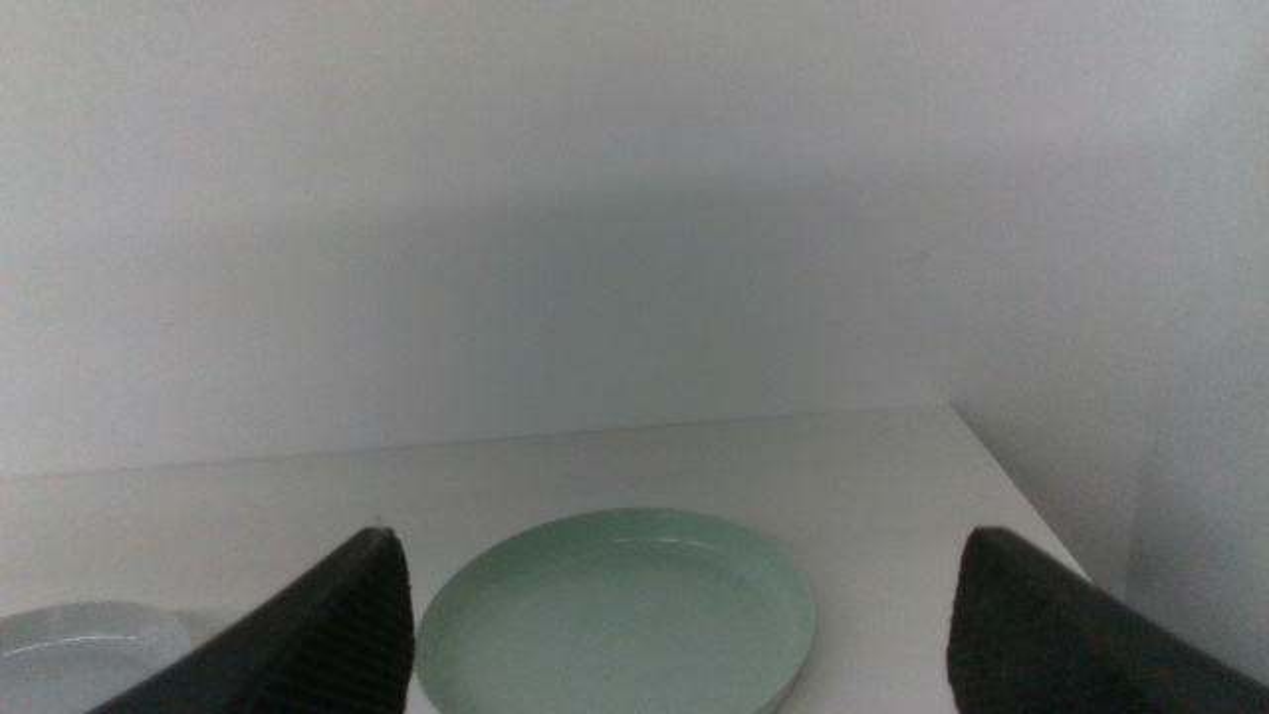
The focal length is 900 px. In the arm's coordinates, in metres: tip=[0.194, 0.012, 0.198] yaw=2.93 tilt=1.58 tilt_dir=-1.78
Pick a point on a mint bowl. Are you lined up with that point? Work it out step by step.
Mint bowl: pixel (617, 613)
Spot straight below the gripper: below the image
Error right in the image ≈ -0.026 m
Error up in the image ≈ 0.284 m
Image right, in the arm's axes = (cos(yaw), sin(yaw)) = (cos(2.93), sin(2.93)) = (-0.978, 0.210)
Image up, in the arm's axes = (-sin(yaw), cos(yaw)) = (-0.210, -0.978)
Move = error right * image right + error up * image up = -0.026 * (-0.978, 0.210) + 0.284 * (-0.210, -0.978) = (-0.034, -0.283) m
New position = tip + move = (0.194, 0.012) + (-0.034, -0.283) = (0.160, -0.271) m
Length of the move = sqrt((-0.034)^2 + (-0.283)^2) = 0.285 m
Lined up (within 0.02 m)? 0.285 >= 0.02, so no
